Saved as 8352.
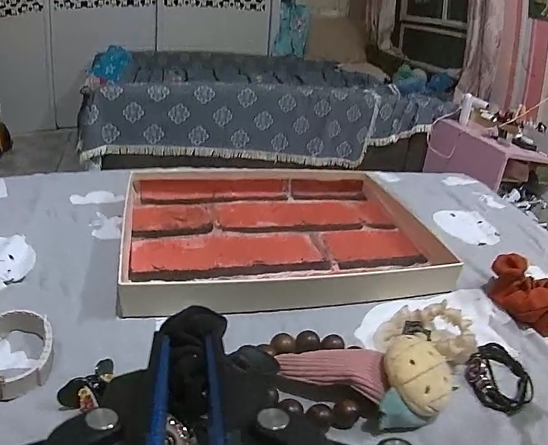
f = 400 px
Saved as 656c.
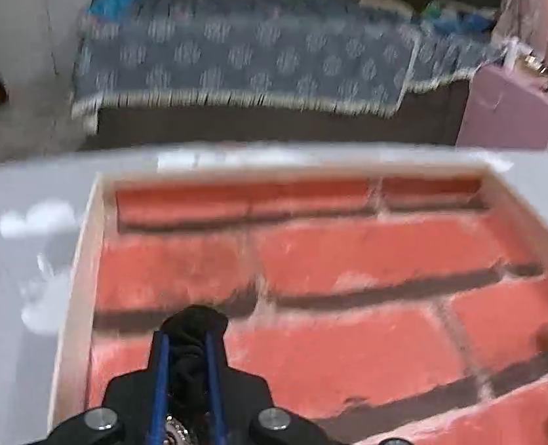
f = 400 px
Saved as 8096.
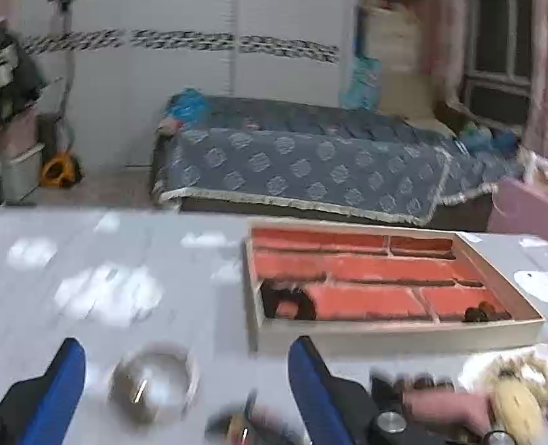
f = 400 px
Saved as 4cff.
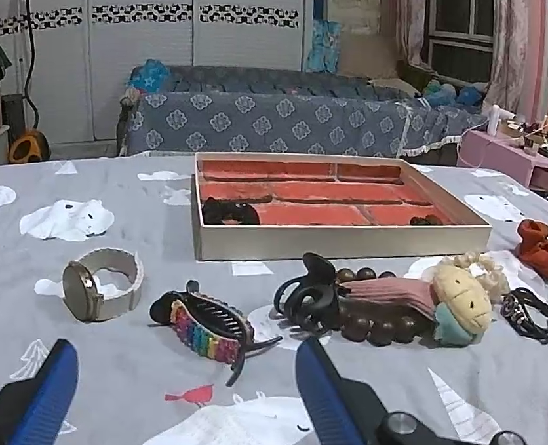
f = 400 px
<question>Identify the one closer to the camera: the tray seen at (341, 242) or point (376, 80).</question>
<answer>the tray seen at (341, 242)</answer>
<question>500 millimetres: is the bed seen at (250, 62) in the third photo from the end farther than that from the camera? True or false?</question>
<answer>true</answer>
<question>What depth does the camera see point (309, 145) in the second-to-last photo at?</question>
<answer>1654 millimetres</answer>
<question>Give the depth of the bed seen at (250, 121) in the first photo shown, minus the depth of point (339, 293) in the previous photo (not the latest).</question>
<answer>1190 millimetres</answer>
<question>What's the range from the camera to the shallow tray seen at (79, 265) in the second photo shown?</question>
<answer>190 millimetres</answer>
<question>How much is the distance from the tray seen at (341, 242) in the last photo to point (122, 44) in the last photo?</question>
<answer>3404 millimetres</answer>
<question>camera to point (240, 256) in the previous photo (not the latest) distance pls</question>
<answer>515 millimetres</answer>
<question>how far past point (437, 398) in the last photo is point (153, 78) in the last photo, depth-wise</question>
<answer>2399 millimetres</answer>
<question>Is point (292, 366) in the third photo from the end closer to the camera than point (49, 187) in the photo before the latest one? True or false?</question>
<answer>true</answer>
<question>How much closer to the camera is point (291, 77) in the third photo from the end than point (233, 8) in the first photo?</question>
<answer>1825 millimetres</answer>
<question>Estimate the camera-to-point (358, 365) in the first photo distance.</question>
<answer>255 millimetres</answer>
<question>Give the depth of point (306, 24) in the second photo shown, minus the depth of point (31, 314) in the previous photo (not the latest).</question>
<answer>978 millimetres</answer>
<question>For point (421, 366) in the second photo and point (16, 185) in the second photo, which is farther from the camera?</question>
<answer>point (16, 185) in the second photo</answer>
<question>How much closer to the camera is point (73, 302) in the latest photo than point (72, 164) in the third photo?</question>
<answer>2615 millimetres</answer>
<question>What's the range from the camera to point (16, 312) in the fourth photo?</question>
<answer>258 millimetres</answer>
